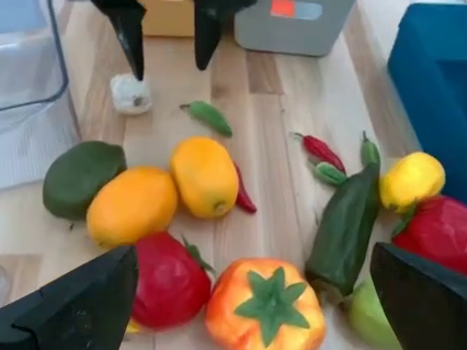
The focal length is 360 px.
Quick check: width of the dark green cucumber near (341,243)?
1.6 in
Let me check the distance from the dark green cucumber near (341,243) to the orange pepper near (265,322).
4.0 in
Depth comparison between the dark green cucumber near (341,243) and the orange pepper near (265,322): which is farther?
the dark green cucumber
